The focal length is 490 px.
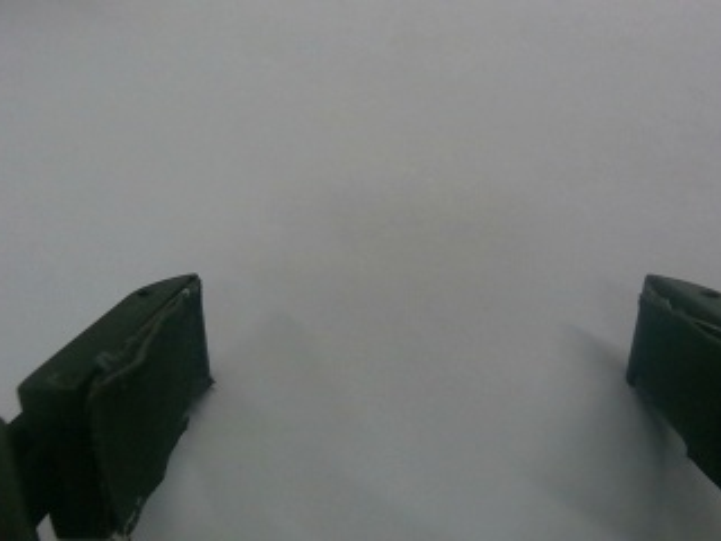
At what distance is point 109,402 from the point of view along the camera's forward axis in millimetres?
62

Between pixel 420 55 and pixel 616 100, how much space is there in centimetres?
6.8

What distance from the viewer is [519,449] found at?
99 millimetres

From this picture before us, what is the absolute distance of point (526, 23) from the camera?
7.31 inches

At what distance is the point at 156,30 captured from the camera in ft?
0.626

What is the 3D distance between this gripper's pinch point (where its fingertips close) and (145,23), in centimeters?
16.3

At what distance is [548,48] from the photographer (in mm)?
174

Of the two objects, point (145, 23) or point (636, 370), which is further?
point (145, 23)

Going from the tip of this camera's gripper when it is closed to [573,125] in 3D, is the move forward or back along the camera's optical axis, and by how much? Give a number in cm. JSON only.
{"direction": "forward", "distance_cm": 3.7}

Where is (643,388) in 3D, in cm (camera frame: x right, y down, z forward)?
(5.4, 2.3, 9.2)

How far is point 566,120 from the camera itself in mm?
150

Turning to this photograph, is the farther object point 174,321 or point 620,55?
point 620,55

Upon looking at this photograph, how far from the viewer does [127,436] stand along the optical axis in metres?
0.066

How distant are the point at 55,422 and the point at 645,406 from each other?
100mm

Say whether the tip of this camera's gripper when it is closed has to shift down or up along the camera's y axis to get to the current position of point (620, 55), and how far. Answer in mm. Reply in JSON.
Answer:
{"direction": "up", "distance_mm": 84}

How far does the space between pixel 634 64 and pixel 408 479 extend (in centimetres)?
15.9

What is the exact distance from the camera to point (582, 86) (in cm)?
16.0

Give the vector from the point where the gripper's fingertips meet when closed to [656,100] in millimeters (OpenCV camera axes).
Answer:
(84, -62, 43)

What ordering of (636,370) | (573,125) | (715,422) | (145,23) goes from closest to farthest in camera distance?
(715,422)
(636,370)
(573,125)
(145,23)

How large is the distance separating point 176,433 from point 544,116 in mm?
135

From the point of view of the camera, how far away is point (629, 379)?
0.097 m

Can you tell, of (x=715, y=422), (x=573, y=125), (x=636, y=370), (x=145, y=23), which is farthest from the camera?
(x=145, y=23)

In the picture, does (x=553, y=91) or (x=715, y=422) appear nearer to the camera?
(x=715, y=422)

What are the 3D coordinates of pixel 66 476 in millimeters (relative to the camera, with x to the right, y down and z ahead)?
(-35, 25, 59)

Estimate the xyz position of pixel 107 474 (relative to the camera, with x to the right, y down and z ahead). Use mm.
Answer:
(-31, 25, 61)

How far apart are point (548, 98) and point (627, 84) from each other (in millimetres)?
29

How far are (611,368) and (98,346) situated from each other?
0.099 meters
